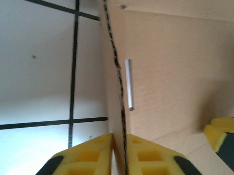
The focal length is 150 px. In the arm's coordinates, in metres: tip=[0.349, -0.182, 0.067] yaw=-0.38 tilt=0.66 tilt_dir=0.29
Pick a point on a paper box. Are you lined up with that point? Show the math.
Paper box: at (171, 73)
Going straight down, the gripper lands at: (87, 119)
Error right in the image ≈ 0.119 m
Error up in the image ≈ 0.047 m
Image right, in the arm's axes = (cos(yaw), sin(yaw)) = (cos(-0.38), sin(-0.38)) = (0.929, -0.371)
Image up, in the arm's axes = (-sin(yaw), cos(yaw)) = (0.371, 0.929)
Move = error right × image right + error up × image up = 0.119 × (0.929, -0.371) + 0.047 × (0.371, 0.929) = (0.128, 0.000) m
New position = tip + move = (0.349, -0.182) + (0.128, 0.000) = (0.477, -0.182) m
Length of the move = √(0.128² + 0.000²) = 0.128 m
Lined up (within 0.02 m)? 0.128 ≥ 0.02, so no
